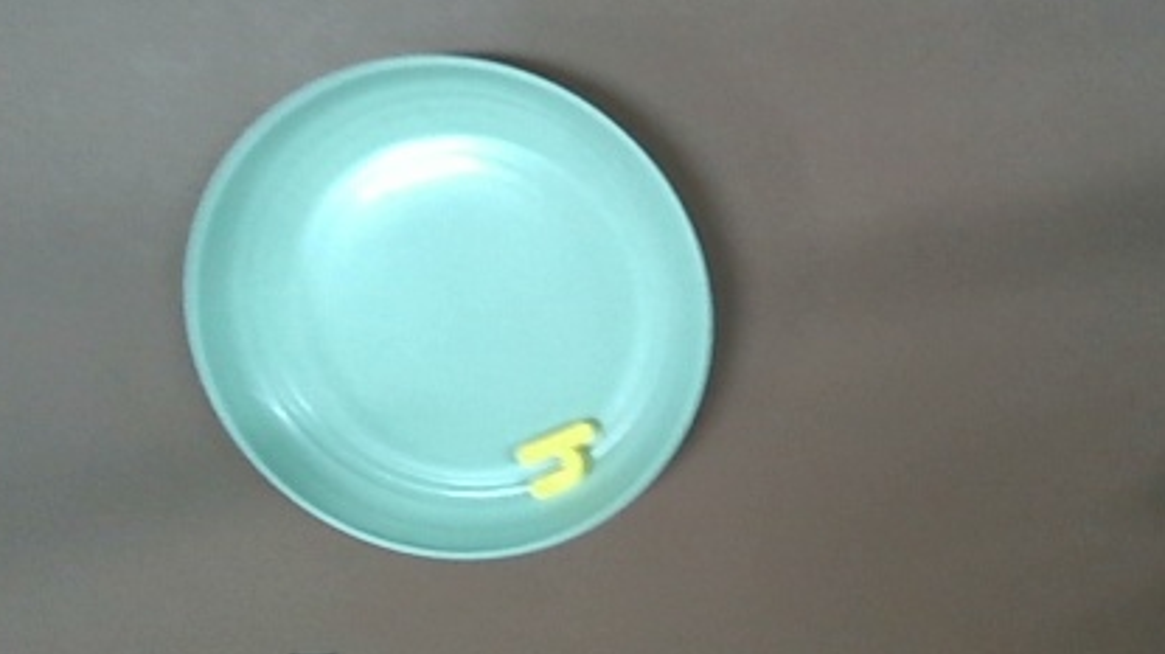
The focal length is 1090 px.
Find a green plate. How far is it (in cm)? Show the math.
Location: (450, 315)
Endpoints: (186, 307), (711, 307)
Apparent span = 711 − 186 = 525 px
Actual span ≈ 19.9 cm
Distance from the camera = focal length × actual span / apparent span = 1090 × 19.9 / 525 = 41.3 cm
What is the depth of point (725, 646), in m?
0.484
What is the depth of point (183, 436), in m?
0.450
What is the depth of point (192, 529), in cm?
46.1
